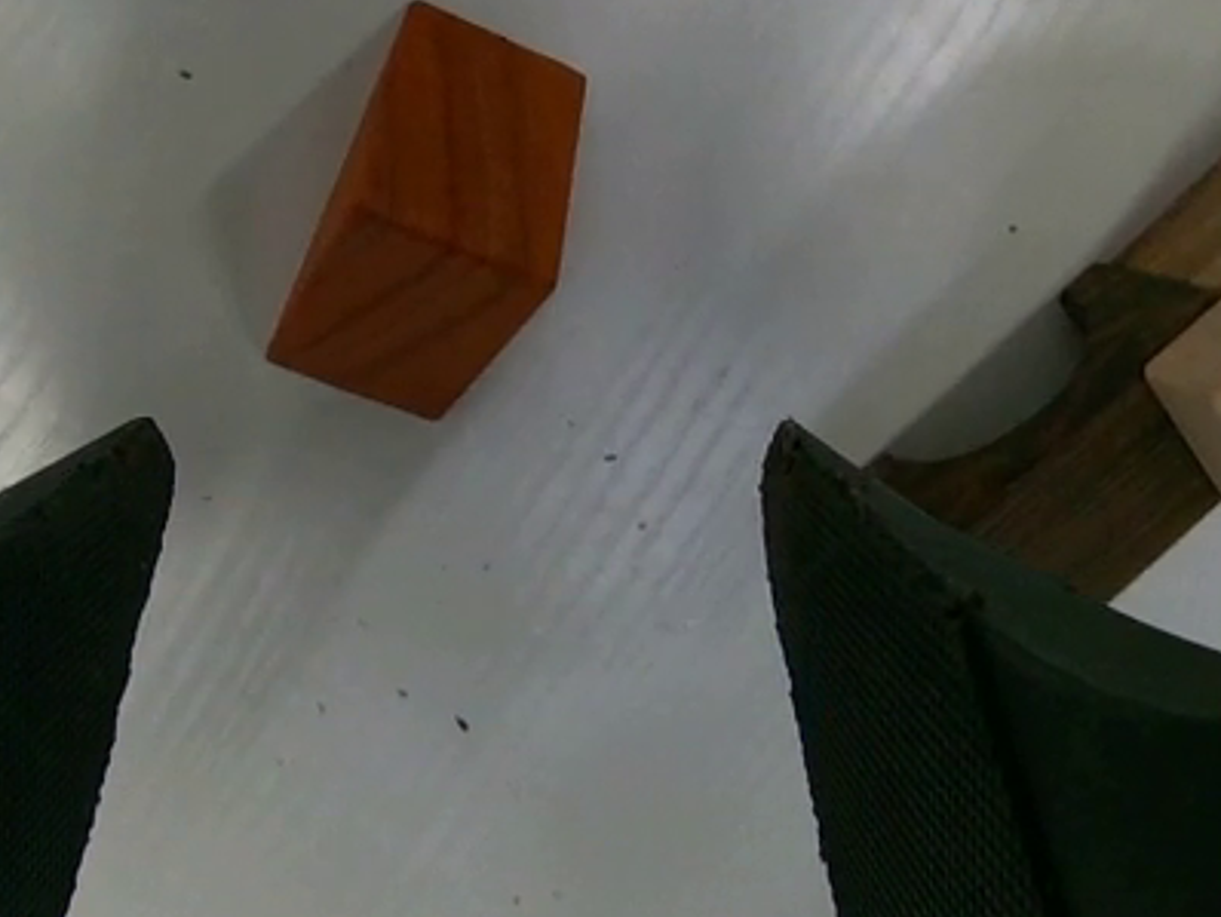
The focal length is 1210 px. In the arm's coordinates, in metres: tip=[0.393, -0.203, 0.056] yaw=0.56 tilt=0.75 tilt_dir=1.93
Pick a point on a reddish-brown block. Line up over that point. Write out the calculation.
Reddish-brown block: pixel (434, 253)
Going straight down, the gripper lands at: (427, 389)
Offset right in the picture ≈ -0.002 m
Offset up in the picture ≈ 0.023 m
Picture right, in the arm's axes = (cos(yaw), sin(yaw)) = (cos(0.56), sin(0.56)) = (0.847, 0.531)
Picture up, in the arm's axes = (-sin(yaw), cos(yaw)) = (-0.531, 0.847)
Move = offset right · picture right + offset up · picture up = -0.002 · (0.847, 0.531) + 0.023 · (-0.531, 0.847) = (-0.014, 0.018) m
New position = tip + move = (0.393, -0.203) + (-0.014, 0.018) = (0.379, -0.185) m
Distance to move = √((-0.014)² + 0.018²) = 0.023 m
Lined up before the move (within 0.02 m)? 0.023 ≥ 0.02, so no
